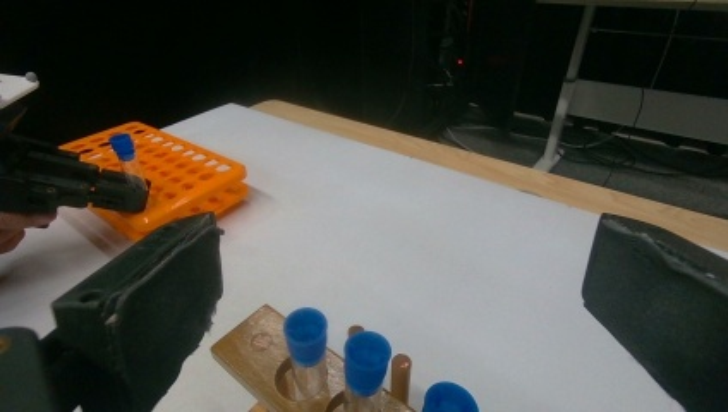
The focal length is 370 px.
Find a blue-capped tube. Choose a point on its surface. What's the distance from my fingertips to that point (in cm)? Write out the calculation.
Where the fingertips would meet: at (393, 227), depth ≈ 11.2 cm
Blue-capped tube: at (304, 325), depth ≈ 14.0 cm
Ahead = object depth − fingertip depth = 14.0 − 11.2 = 2.8 cm
Right of the fingertips ≈ -3.1 cm
Down from the fingertips ≈ 3.9 cm
Distance = √(ahead² + right² + down²) = √(2.8² + (-3.1)² + 3.9²) = 5.7 cm
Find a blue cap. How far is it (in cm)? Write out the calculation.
Location: (368, 349)
Edges: (345, 363), (387, 363)
Size in pixels = 387 − 345 = 42 px
Actual size ≈ 1.4 cm
Distance = focal length × actual size / size in pixels = 370 × 1.4 / 42 = 12.3 cm
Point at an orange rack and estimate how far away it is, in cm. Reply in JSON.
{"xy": [196, 177], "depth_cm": 38.8}
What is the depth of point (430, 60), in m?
1.813
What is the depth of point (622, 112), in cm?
147.1
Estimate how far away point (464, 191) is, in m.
0.436
